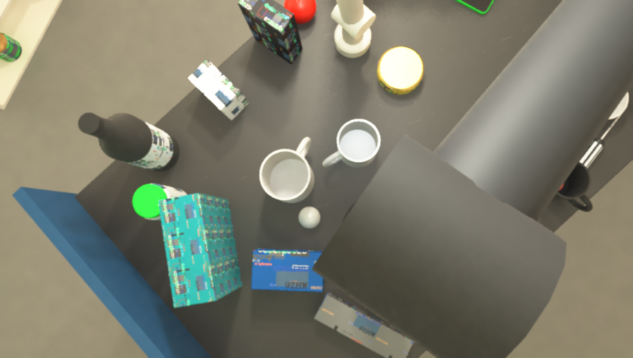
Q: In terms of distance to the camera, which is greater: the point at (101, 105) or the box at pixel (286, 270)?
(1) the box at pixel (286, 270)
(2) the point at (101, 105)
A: (2)
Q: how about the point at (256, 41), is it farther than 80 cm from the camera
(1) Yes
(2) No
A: (1)
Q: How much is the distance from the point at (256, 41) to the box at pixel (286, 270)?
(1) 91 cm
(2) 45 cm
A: (2)
